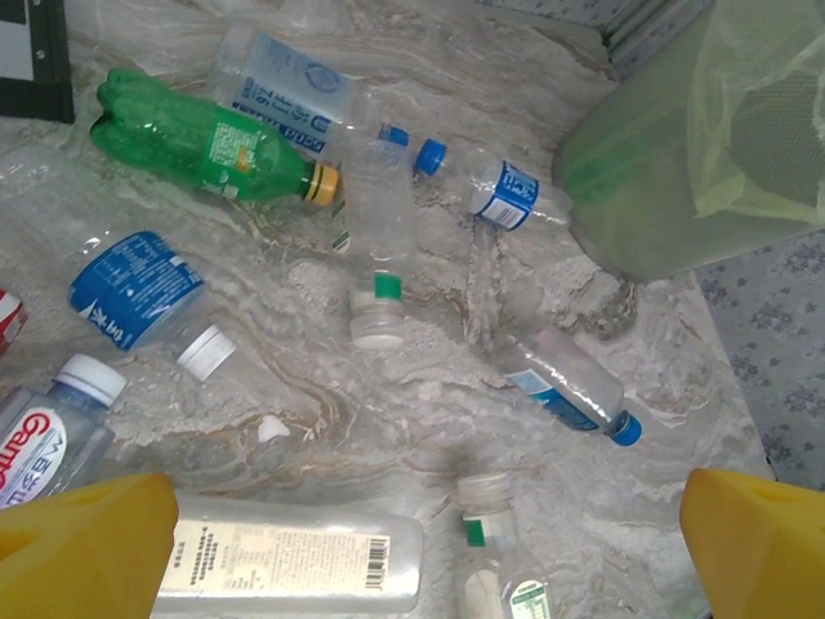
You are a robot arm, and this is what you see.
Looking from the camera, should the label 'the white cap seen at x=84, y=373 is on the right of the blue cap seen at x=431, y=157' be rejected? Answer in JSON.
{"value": "yes"}
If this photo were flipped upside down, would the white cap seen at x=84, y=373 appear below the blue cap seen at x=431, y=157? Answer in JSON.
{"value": "no"}
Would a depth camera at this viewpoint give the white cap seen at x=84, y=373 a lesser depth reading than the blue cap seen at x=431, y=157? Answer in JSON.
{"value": "yes"}
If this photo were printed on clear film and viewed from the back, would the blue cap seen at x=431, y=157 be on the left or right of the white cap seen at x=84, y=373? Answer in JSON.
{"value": "left"}
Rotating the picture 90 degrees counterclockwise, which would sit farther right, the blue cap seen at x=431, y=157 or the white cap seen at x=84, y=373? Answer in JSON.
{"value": "the white cap"}
